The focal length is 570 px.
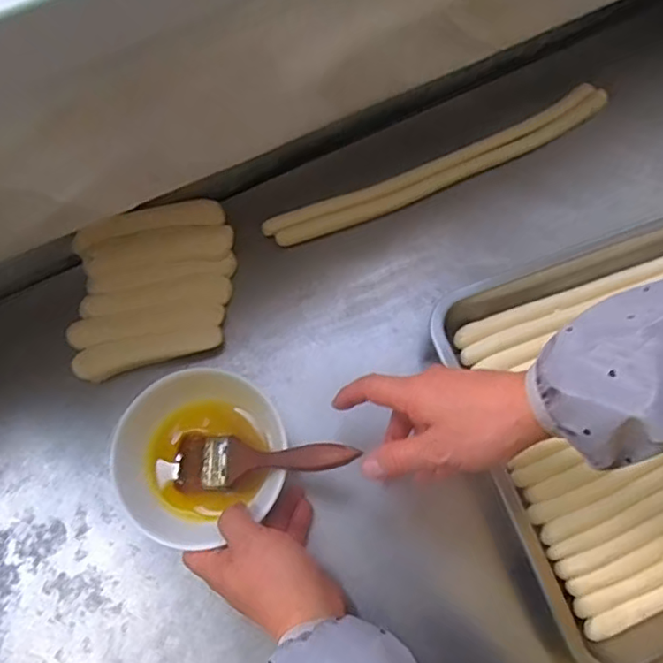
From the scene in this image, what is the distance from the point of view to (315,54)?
16.66 inches

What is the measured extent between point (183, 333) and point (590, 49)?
0.572 metres

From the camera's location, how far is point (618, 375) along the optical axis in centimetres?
31.9

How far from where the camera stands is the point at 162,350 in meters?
0.549

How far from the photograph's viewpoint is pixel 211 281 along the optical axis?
1.854 ft

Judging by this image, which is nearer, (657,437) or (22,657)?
(657,437)

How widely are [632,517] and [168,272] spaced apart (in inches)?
18.97

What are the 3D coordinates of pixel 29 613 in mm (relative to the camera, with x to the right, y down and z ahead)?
(-260, 242, 489)

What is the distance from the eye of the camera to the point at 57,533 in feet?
1.672

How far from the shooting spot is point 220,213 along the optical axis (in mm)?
563

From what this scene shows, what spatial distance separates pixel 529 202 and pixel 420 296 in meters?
0.163

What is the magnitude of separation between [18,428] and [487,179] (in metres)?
0.533

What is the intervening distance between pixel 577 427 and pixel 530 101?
515 millimetres

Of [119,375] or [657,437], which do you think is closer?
[657,437]

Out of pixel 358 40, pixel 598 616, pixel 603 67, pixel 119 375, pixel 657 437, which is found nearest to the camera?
pixel 657 437

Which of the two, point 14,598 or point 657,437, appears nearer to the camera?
point 657,437

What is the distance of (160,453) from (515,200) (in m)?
0.443

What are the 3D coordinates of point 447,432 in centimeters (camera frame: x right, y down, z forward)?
(7.8, 6.8, 38.3)

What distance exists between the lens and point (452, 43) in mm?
461

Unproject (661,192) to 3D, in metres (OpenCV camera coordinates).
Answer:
(0.360, -0.152, 0.620)

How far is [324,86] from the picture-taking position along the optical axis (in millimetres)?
451

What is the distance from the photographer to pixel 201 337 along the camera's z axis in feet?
1.824

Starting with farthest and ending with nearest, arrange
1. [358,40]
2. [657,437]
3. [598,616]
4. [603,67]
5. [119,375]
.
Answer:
[603,67] > [119,375] > [598,616] > [358,40] > [657,437]
